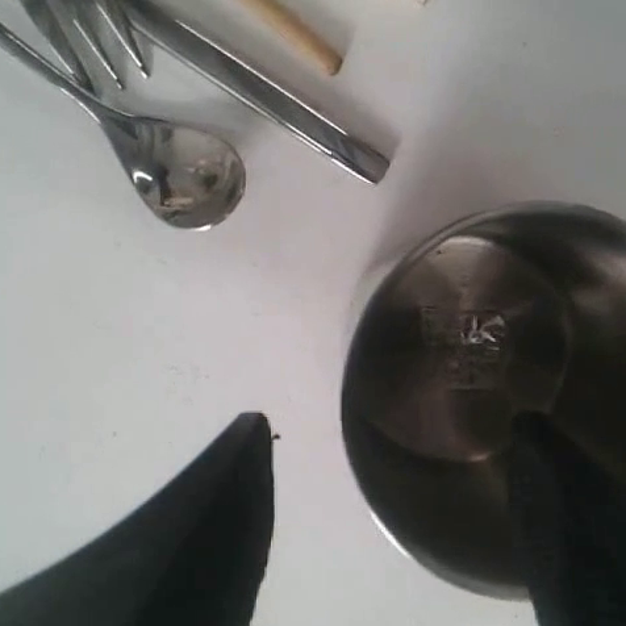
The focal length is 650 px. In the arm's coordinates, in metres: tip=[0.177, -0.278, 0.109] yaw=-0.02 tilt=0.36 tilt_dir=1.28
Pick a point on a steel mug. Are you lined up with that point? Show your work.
Steel mug: pixel (543, 382)
Going straight down, the gripper lands at: (361, 385)
Gap right in the image ≈ 0.058 m
Gap up in the image ≈ 0.000 m
Image right, in the arm's axes = (cos(yaw), sin(yaw)) = (cos(-0.02), sin(-0.02)) = (1.000, -0.020)
Image up, in the arm's axes = (-sin(yaw), cos(yaw)) = (0.020, 1.000)
Move = gap right · image right + gap up · image up = 0.058 · (1.000, -0.020) + 0.000 · (0.020, 1.000) = (0.058, -0.001) m
Goal = tip + move = (0.177, -0.278) + (0.058, -0.001) = (0.235, -0.279) m
Length of the move = √(0.058² + (-0.001)²) = 0.058 m
Lined up (within 0.02 m)? 0.058 ≥ 0.02, so no
